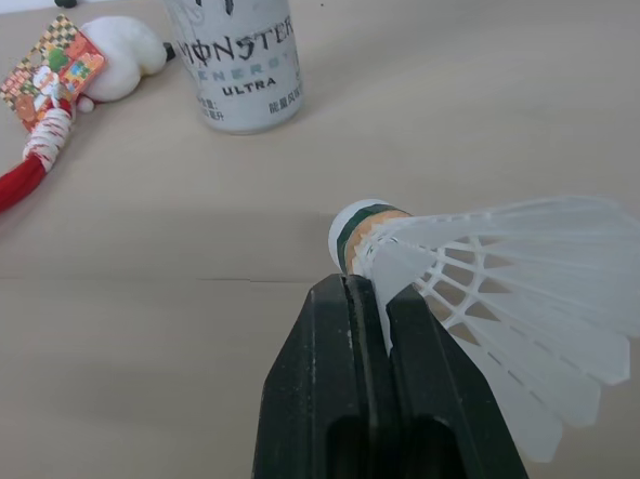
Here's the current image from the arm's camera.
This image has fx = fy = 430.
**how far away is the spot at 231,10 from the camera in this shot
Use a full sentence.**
The estimated depth of the spot at 231,10 from the camera is 7 in.

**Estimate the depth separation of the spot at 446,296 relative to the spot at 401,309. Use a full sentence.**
From the camera, the spot at 446,296 is more distant than the spot at 401,309 by 2 in.

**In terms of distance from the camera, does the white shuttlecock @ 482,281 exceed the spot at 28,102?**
no

